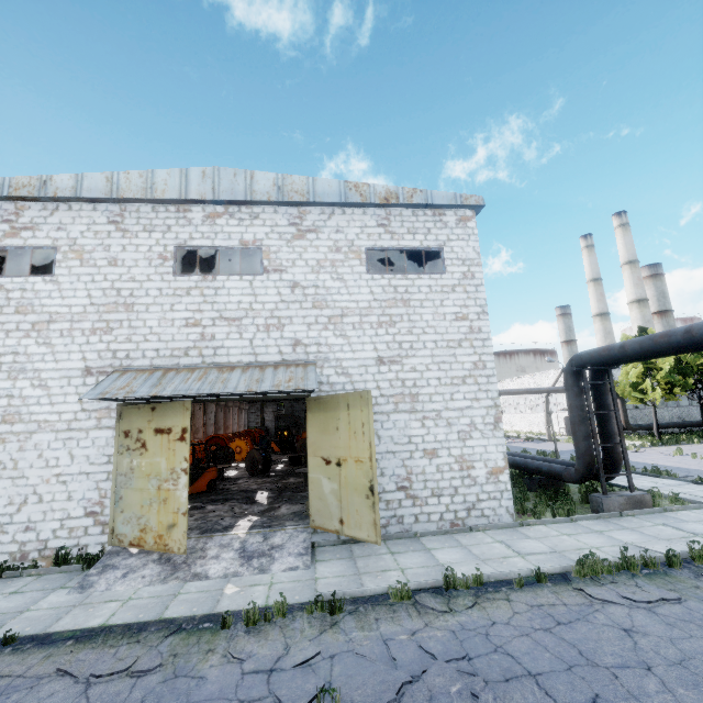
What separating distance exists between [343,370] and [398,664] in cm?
759

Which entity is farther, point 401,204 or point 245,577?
point 401,204

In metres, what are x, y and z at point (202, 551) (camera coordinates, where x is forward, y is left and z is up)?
(9.42, 3.99, -5.37)

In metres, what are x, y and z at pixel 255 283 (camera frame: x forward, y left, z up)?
(11.74, 3.21, 2.26)

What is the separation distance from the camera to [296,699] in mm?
4504

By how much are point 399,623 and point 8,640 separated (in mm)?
6838

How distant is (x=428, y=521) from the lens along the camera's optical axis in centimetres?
1095

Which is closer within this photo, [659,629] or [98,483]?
[659,629]

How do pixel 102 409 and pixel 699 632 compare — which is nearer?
pixel 699 632

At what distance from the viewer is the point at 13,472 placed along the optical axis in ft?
32.5

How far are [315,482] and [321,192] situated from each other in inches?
380

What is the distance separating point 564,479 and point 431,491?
5747mm

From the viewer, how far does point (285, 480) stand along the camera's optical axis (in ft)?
62.4

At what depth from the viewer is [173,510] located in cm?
916

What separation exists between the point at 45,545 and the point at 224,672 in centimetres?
799

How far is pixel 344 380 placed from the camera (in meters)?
11.5

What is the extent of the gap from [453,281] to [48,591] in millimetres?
14072

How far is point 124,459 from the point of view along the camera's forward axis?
10.2m

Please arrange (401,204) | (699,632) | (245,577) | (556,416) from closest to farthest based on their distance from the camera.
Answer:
(699,632) → (245,577) → (401,204) → (556,416)

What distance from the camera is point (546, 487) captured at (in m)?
15.1

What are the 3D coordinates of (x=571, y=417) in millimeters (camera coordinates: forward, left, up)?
(12562, -7871, -2375)

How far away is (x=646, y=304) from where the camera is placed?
52.2m

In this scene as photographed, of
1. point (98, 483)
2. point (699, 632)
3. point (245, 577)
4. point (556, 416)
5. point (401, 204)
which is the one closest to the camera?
point (699, 632)
